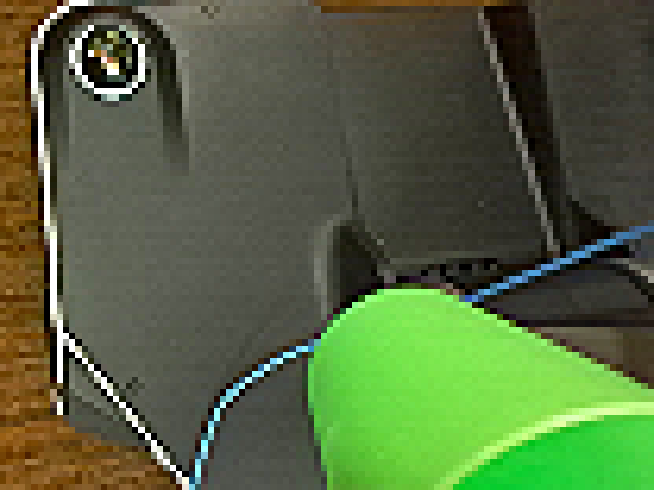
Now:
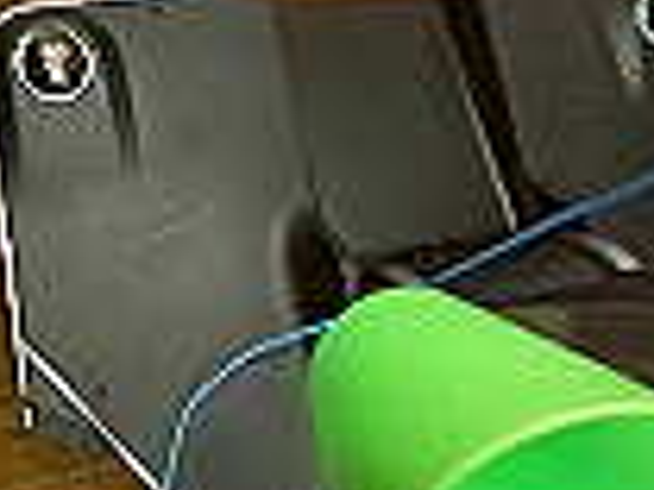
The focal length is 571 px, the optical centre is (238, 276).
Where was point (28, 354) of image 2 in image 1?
[65, 343]
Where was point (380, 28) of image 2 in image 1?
[428, 39]
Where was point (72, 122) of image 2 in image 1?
[125, 117]
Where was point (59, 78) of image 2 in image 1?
[115, 73]
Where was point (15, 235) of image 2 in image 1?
[62, 226]
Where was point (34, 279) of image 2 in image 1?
[78, 273]
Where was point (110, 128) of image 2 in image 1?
[160, 126]
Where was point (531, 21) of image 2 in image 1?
[582, 41]
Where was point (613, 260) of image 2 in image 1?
out of view
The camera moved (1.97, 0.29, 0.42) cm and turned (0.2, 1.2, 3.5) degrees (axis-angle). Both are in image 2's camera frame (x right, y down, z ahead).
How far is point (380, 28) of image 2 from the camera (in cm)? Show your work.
Same point in image 1: (428, 39)
Lens distortion: small
With the camera's turn undone = (428, 39) rotated by (-0.2, -1.2, -3.5) degrees = (400, 32)
Disparity in x = 400 − 380 = 20 px
Pixels from centre = 400 − 238 = 162 px
Depth = (focal length × move right − pixels from centre × move ahead) / disparity = (571 × 1.97 − 162 × 0.42) / 20 = (1124.87 − 68.04) / 20 = 1056.83 / 20 = 52.8 cm
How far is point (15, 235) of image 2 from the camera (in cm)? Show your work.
Same point in image 1: (62, 226)
Lens distortion: small
With the camera's turn undone = (62, 226) rotated by (-0.2, -1.2, -3.5) degrees = (46, 239)
Disparity in x = 46 − 15 = 31 px
Pixels from centre = 46 − 238 = -192 px
Depth = (focal length × move right − pixels from centre × move ahead) / disparity = (571 × 1.97 − (-192) × 0.42) / 31 = (1124.87 − (-80.64)) / 31 = 1205.51 / 31 = 38.9 cm
